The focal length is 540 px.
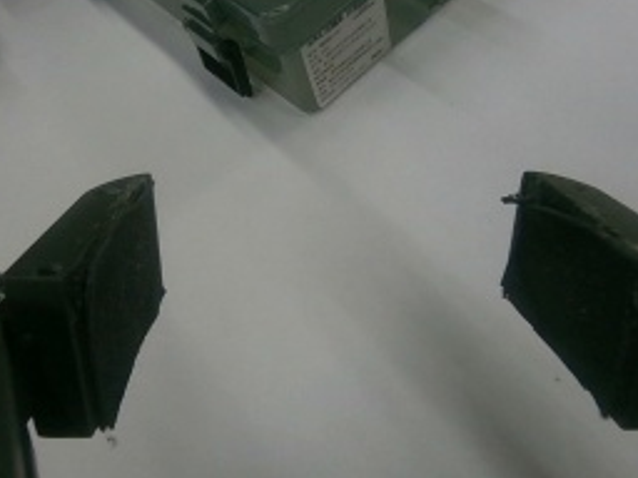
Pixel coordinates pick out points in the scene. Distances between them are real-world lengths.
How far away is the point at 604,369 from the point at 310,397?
0.08 metres

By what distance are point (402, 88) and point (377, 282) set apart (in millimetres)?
74

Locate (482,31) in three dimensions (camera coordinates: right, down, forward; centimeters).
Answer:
(5.7, -7.3, 19.0)

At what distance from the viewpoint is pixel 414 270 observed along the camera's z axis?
0.15 metres

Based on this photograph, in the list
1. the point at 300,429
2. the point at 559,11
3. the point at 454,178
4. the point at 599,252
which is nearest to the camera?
the point at 599,252

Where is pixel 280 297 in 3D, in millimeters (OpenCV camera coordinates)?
(-11, 17, 156)

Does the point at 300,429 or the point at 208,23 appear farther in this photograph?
the point at 208,23

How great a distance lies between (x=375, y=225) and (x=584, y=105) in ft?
0.24

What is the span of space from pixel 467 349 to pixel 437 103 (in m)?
0.08

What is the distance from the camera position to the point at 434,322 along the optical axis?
0.468 ft

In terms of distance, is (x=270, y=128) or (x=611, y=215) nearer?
(x=611, y=215)

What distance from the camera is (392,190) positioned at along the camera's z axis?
0.544 ft

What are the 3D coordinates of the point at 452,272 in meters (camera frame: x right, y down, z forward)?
(0.036, 0.009, 0.148)

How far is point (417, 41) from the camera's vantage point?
0.20 metres

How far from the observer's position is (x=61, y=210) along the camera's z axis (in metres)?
0.20

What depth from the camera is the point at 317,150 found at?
0.591 ft

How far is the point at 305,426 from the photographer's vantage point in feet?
0.45

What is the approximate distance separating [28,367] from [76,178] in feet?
0.48

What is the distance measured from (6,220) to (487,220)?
0.17 meters

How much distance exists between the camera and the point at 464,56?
0.613 ft

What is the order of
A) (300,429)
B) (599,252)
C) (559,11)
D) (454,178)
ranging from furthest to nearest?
(559,11) > (454,178) > (300,429) > (599,252)

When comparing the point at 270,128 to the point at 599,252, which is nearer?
the point at 599,252

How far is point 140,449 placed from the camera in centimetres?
14.4
